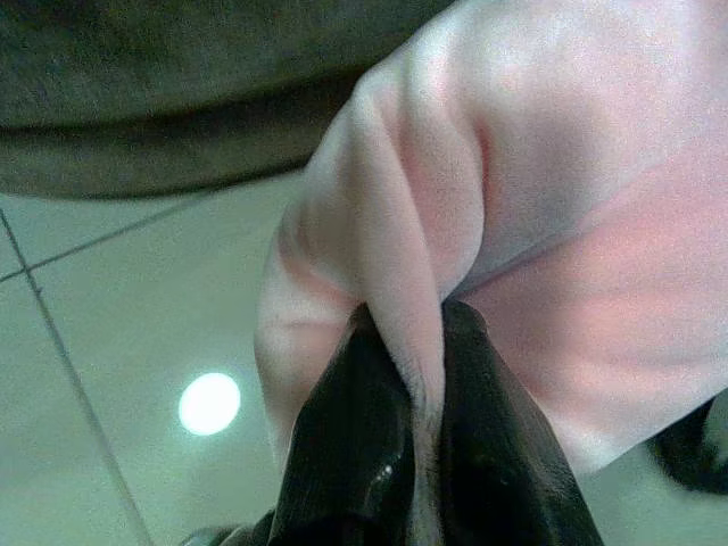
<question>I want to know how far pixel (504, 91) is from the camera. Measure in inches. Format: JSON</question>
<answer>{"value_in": 3.2}</answer>
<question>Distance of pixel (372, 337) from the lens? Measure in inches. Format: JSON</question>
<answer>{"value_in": 2.7}</answer>
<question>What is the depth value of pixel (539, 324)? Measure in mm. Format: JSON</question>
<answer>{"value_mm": 97}</answer>
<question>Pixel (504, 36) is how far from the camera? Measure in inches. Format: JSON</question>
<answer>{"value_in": 3.3}</answer>
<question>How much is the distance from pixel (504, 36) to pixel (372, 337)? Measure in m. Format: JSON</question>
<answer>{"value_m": 0.060}</answer>
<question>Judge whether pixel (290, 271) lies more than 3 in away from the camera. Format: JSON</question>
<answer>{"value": true}</answer>
